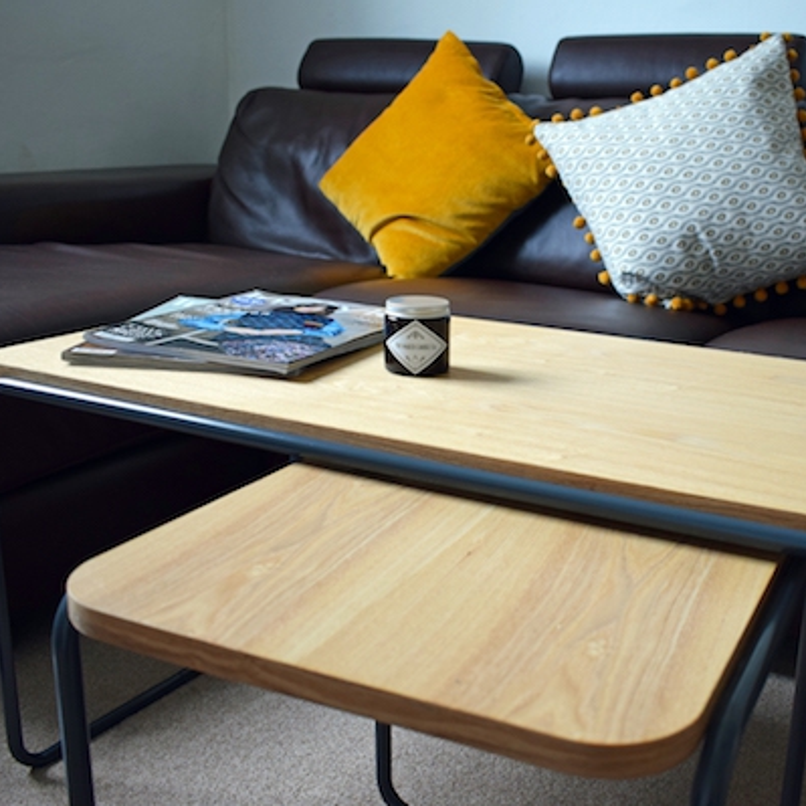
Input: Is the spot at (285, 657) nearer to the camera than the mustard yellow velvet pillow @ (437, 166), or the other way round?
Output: the spot at (285, 657)
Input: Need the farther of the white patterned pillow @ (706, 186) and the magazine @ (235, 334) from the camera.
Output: the white patterned pillow
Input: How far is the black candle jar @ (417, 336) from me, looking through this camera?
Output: about 148.3 centimeters
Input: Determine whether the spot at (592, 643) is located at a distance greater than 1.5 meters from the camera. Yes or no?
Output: no
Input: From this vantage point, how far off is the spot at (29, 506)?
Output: about 180.3 centimeters
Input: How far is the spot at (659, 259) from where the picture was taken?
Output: about 212.0 centimeters
